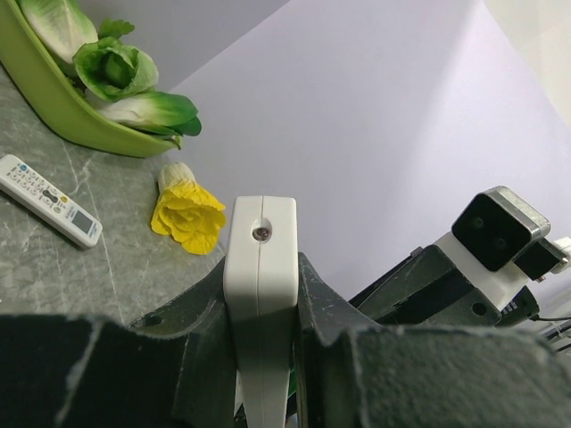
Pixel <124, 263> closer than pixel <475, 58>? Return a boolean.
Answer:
True
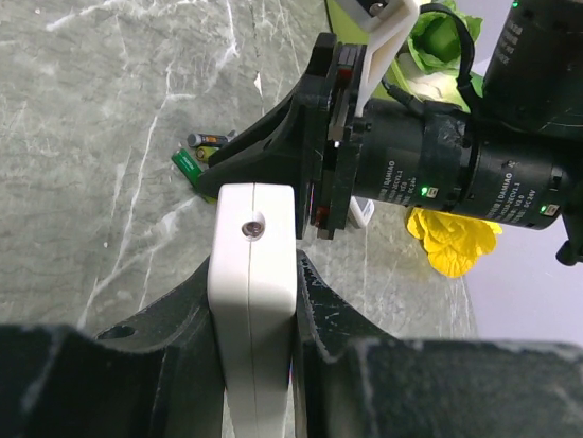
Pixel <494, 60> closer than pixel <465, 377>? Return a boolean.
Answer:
False
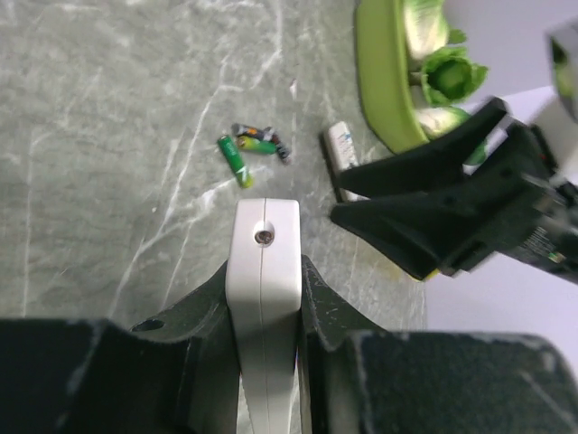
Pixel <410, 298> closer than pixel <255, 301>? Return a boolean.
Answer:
False
